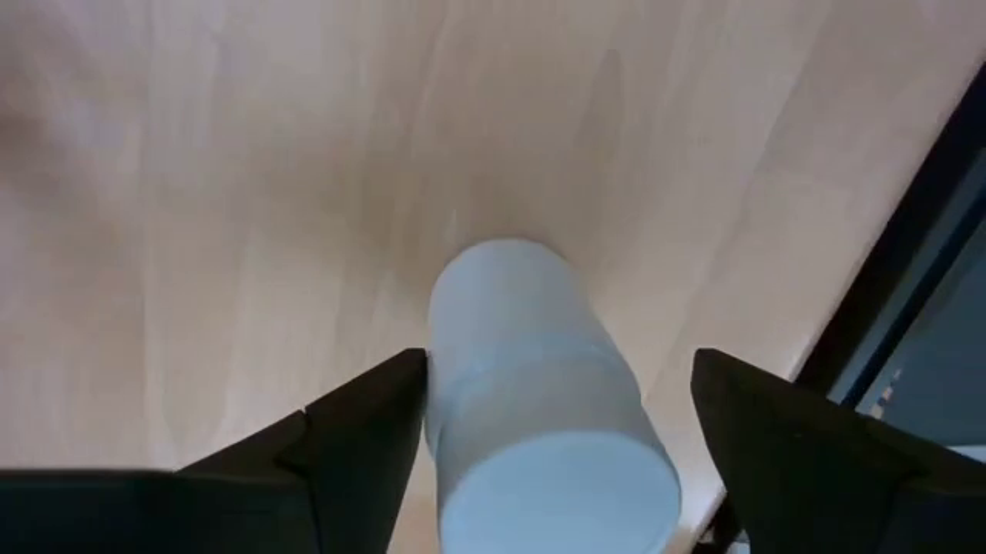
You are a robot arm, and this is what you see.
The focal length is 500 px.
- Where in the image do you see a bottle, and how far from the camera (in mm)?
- 532,387, 79 mm
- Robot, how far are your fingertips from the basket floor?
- I can't find the basket floor in this picture.
